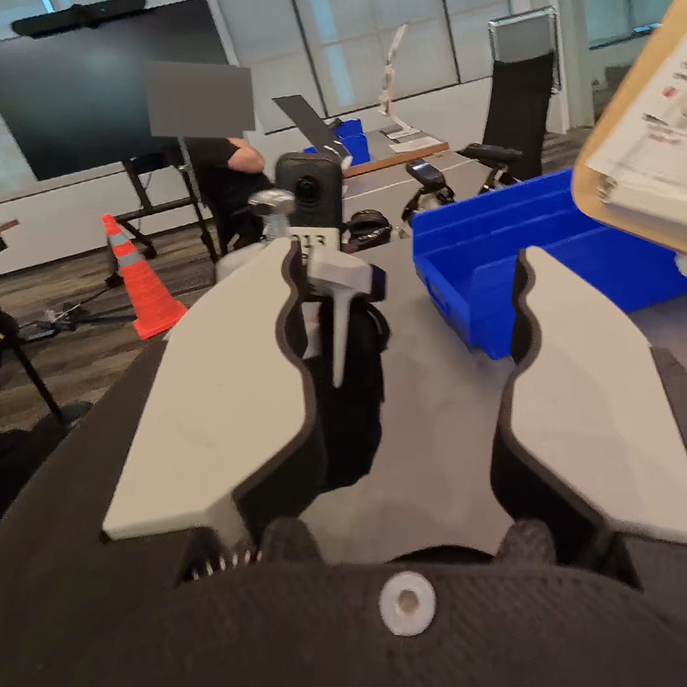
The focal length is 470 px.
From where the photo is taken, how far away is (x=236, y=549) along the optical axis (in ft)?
0.24

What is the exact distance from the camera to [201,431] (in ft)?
0.26

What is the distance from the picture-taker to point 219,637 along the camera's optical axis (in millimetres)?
55

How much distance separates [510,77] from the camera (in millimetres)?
1280

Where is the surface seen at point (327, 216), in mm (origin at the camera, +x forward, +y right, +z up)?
(309, -8, 89)

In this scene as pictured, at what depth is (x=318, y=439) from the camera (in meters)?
0.08

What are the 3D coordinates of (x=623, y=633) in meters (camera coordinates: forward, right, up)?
(0.050, 0.029, -0.029)

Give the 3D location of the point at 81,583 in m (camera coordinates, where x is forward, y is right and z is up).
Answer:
(0.065, -0.029, -0.027)

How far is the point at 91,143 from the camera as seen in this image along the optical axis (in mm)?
3693

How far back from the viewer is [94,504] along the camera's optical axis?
7.3 cm

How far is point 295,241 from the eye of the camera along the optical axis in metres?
0.12

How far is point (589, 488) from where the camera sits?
0.07 meters
